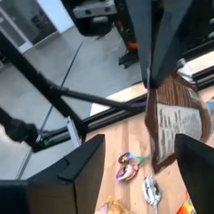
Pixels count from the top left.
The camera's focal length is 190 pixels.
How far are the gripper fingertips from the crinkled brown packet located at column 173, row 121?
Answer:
0.032 m
